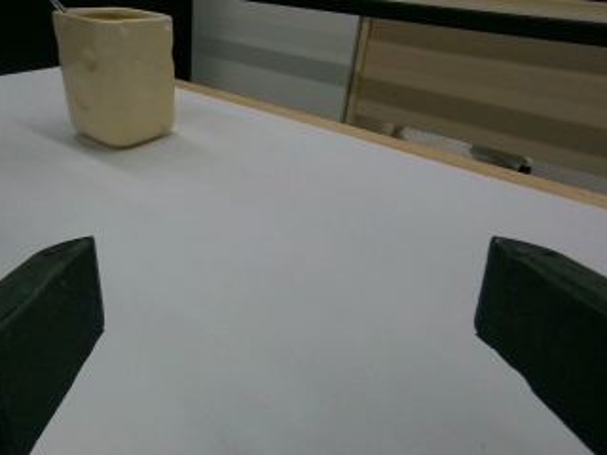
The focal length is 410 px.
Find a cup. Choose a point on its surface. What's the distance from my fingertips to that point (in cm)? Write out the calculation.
Where the fingertips would meet: at (284, 251), depth ≈ 11.2 cm
Cup: at (114, 40), depth ≈ 32.6 cm
Ahead = object depth - fingertip depth = 32.6 - 11.2 = 21.4 cm
Right of the fingertips ≈ -11.7 cm
Down from the fingertips ≈ -15.5 cm
Straight-line distance = √(ahead² + right² + down²) = √(21.4² + (-11.7)² + (-15.5)²) = 28.9 cm
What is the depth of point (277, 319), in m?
0.21
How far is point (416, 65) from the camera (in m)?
1.34
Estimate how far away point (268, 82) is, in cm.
165.6
